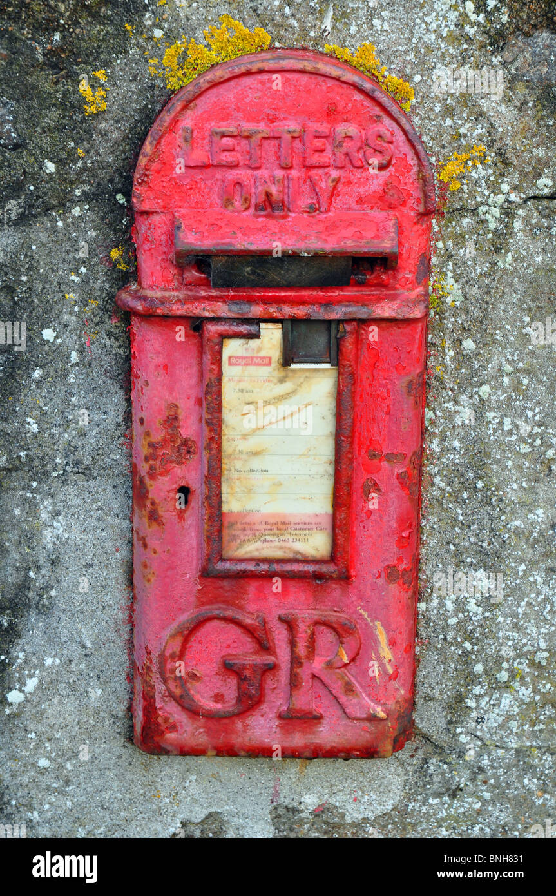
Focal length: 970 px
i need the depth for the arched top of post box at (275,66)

Around 644 millimeters.

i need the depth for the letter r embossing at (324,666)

Around 701 millimeters.

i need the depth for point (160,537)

Around 695 millimeters.

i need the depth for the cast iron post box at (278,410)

Around 666 millimeters.

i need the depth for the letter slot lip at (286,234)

Around 645 millimeters.

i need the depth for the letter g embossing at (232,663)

Around 698 millimeters.

